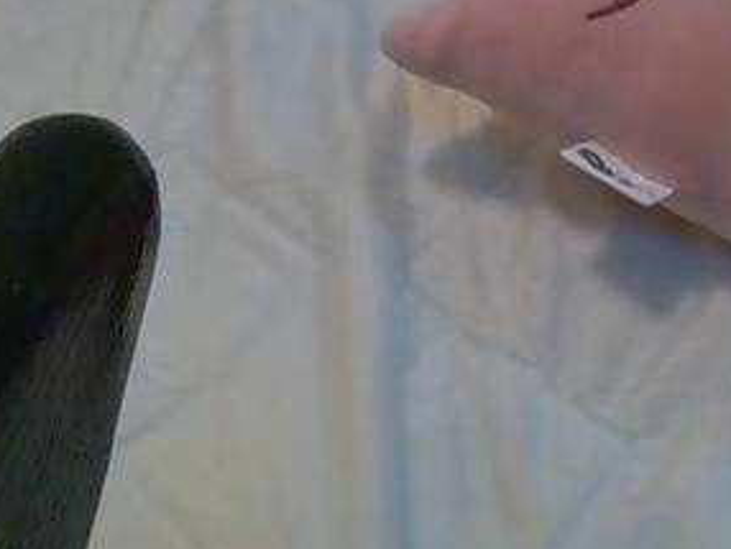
In this image, the depth of point [8, 345] is roughly 7 cm.
The estimated depth of point [461, 3] from the camera is 29 cm.
The actual distance between point [341, 185] and point [461, 3] is close to 10 cm.
